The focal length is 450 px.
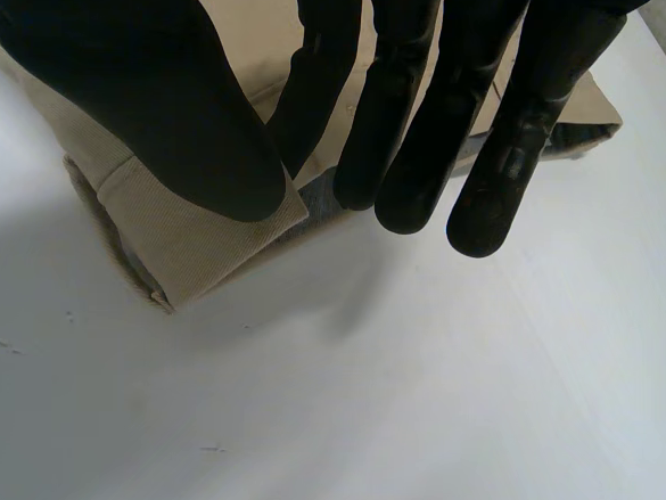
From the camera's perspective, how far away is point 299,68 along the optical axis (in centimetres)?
14.6

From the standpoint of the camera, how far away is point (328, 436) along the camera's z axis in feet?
0.511

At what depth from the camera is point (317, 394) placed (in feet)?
0.519

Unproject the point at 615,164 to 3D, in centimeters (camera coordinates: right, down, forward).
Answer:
(22.9, -6.9, 35.6)

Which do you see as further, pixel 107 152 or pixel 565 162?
pixel 565 162

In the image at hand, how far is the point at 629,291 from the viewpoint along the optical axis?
0.294 meters

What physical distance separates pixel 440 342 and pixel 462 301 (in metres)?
0.027

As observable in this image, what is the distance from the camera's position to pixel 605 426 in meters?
0.237

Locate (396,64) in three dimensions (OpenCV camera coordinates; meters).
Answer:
(0.020, -0.057, 0.136)

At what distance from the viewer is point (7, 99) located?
0.139 meters

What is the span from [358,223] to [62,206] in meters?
0.111

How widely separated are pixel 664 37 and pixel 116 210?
2.331ft

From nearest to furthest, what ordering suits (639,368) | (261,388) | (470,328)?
(261,388)
(470,328)
(639,368)

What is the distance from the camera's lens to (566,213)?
0.287m

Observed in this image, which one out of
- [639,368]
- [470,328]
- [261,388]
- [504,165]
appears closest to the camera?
[504,165]

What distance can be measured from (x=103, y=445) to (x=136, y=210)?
66 millimetres

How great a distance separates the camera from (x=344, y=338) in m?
0.172

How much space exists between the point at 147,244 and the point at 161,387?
0.043 metres

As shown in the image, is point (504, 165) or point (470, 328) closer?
point (504, 165)

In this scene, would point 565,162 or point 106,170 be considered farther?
point 565,162

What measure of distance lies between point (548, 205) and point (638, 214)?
0.121m

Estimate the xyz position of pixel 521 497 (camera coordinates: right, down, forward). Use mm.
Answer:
(82, 107, 193)

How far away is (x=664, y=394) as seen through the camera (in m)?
0.275
